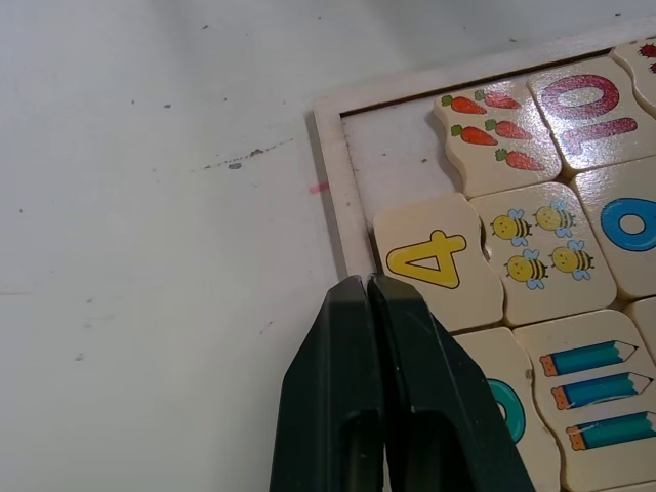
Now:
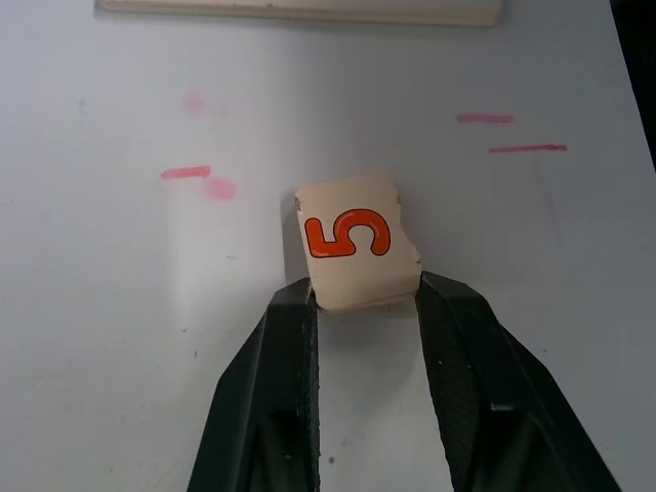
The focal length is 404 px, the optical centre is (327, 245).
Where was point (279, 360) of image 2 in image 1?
on the gripper
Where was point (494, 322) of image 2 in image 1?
on the gripper
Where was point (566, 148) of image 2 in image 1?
out of view
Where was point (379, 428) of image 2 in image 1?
out of view
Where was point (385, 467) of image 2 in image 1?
out of view
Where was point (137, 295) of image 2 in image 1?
out of view
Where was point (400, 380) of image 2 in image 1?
out of view
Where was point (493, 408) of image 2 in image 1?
on the gripper
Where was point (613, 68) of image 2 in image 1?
out of view
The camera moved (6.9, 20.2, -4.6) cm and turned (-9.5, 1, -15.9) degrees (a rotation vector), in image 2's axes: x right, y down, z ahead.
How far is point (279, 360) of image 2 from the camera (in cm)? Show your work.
Match in image 1: it moves with the camera, so can't triangulate
Depth by eye ≈ 6.7 cm
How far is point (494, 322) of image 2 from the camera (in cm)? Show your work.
Match in image 1: it moves with the camera, so can't triangulate
Depth by eye ≈ 7.1 cm
